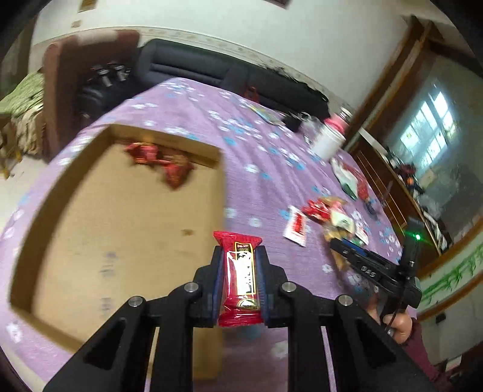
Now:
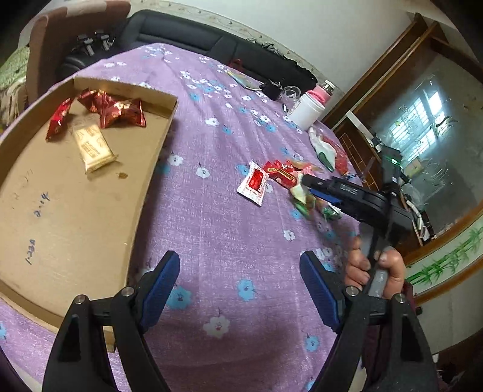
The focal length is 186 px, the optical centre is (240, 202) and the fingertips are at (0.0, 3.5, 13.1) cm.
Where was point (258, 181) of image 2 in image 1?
[299, 224]
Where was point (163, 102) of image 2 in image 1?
[207, 153]
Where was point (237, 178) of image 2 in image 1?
[281, 223]
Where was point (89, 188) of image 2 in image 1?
[157, 246]
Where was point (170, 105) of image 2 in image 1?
[213, 156]
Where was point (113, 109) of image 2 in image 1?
[163, 162]
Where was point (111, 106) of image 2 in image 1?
[161, 160]
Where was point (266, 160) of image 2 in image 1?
[302, 202]
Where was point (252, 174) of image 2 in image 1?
[294, 219]
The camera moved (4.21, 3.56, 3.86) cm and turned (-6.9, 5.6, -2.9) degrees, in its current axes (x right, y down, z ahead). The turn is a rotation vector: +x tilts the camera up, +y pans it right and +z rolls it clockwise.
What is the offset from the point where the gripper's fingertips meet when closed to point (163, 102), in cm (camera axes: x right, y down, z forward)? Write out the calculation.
Same point in image 1: (207, 153)
Lens distortion: too large to triangulate
Depth ≈ 23.5 cm
Right of the camera ≈ -11.6 cm
Down from the camera ≈ -15.2 cm
Offset = (right, down, depth) − fingertips = (-11.6, -15.2, 23.5) − (0.0, 3.5, 13.1) = (-11.6, -18.7, 10.4) cm
Between the fingers? no
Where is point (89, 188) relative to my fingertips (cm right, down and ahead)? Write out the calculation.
Same point in image 1: (157, 246)
Lens distortion: too large to triangulate
Depth ≈ 14.2 cm
Right of the camera ≈ -15.2 cm
Down from the camera ≈ -1.5 cm
Offset = (right, down, depth) − fingertips = (-15.2, -1.5, 14.2) − (0.0, 3.5, 13.1) = (-15.2, -5.0, 1.1) cm
Between the fingers? no
